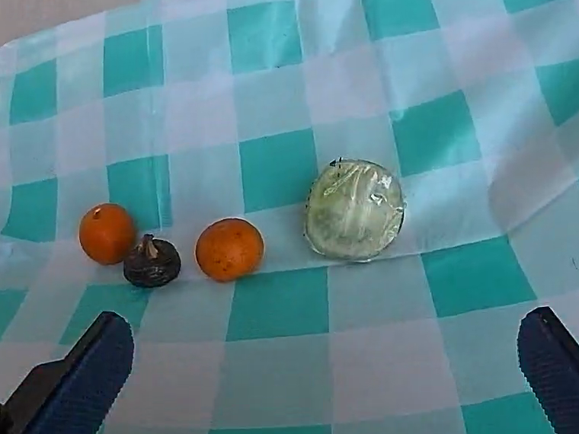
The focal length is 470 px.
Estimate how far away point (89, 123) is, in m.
0.360
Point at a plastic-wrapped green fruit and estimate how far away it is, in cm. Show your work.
Position in the image: (354, 206)
Edges: (348, 259), (361, 160)
Apparent size = √((361 - 348)² + (259 - 160)²) = 100 px
True size ≈ 6.0 cm
Depth = focal length × true size / apparent size = 470 × 6.0 / 100 = 28.2 cm
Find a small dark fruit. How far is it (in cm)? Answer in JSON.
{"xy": [151, 265], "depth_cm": 28.1}
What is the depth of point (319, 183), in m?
0.286
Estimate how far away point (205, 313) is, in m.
0.263
